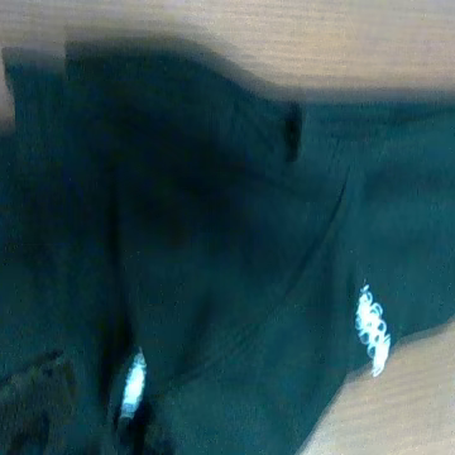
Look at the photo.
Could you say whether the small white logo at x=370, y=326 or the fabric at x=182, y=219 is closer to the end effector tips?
The fabric.
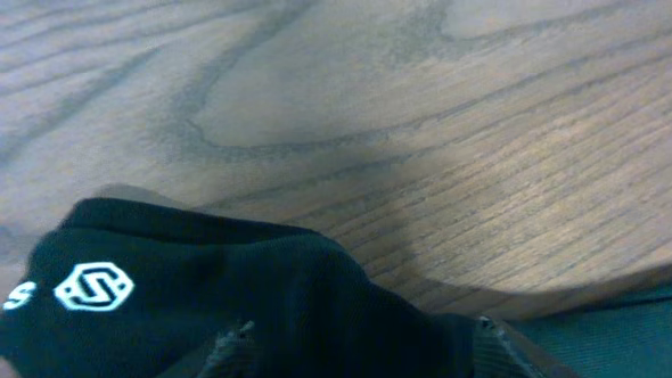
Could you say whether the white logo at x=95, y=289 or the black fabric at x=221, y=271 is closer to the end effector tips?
The black fabric.
